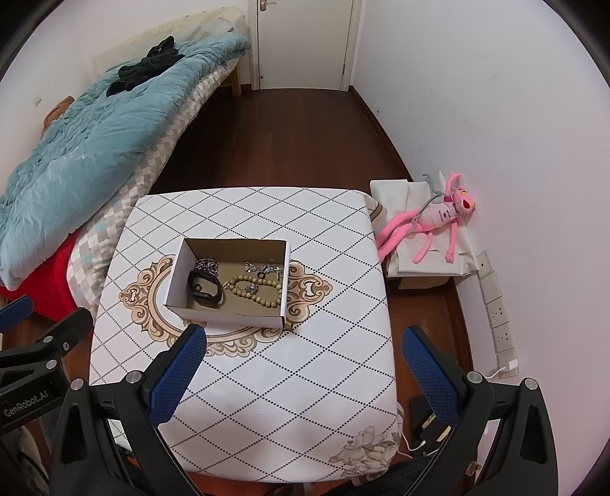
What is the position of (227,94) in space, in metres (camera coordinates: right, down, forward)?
(-0.719, -1.565, 1.743)

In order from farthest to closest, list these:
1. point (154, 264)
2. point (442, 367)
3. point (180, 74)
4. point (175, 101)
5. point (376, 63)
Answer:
1. point (376, 63)
2. point (180, 74)
3. point (175, 101)
4. point (154, 264)
5. point (442, 367)

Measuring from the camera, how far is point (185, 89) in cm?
70.8

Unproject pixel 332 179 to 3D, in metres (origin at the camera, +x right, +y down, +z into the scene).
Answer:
(0.151, -0.415, 1.172)

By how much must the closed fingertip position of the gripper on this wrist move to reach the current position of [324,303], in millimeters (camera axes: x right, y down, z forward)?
(34, 36, 254)

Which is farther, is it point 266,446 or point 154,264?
point 154,264

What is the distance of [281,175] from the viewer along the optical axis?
1164 mm

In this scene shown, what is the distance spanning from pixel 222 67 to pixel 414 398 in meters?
1.980

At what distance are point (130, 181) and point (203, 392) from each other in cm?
57.5

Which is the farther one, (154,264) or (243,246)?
(154,264)

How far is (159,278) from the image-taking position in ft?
1.264

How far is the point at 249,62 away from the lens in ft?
4.927

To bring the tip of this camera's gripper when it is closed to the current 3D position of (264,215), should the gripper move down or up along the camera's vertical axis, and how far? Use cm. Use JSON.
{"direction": "up", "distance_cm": 12.4}

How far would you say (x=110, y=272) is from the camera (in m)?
0.381

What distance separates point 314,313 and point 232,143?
1.320m

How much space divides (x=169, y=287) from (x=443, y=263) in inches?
31.47

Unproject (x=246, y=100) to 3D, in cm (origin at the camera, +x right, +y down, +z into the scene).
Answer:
(-49.1, -135.9, 164.7)

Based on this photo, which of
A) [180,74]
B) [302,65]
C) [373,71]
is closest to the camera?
[180,74]

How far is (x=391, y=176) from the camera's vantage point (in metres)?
1.226

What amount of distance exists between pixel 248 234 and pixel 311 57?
2065mm

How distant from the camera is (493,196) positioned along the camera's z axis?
55.6 cm

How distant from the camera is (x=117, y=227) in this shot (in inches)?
17.79

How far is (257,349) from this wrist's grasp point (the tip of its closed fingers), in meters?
0.245

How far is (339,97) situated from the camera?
176.7 centimetres

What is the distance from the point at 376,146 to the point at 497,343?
132.5 centimetres

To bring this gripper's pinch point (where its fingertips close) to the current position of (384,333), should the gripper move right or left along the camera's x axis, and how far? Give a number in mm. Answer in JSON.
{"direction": "right", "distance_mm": 134}
